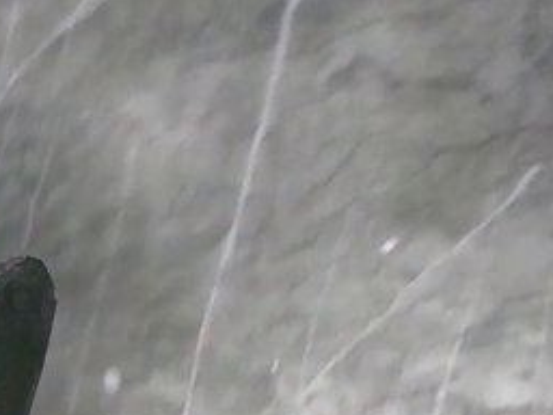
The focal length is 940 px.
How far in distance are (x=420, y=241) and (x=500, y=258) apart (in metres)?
0.023

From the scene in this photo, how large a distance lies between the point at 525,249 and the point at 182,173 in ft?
0.357

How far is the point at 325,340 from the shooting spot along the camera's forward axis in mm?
267

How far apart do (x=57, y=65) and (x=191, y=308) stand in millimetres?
97

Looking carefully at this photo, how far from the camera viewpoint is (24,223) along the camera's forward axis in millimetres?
318

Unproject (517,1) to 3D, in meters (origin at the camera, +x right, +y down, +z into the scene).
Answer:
(0.067, -0.057, 0.253)

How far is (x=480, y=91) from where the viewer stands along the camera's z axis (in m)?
0.255

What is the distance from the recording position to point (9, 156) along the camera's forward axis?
32.4 centimetres

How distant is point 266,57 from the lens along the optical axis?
0.286 meters

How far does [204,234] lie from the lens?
0.945 ft

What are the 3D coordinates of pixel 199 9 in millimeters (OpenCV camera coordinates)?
(-24, -63, 298)

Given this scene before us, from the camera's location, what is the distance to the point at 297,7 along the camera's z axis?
283mm

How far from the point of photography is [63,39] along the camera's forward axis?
320 millimetres

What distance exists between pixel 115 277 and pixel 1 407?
16.5cm

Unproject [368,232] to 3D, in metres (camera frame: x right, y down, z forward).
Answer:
(0.027, 0.007, 0.265)

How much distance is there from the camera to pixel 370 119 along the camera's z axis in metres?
0.269
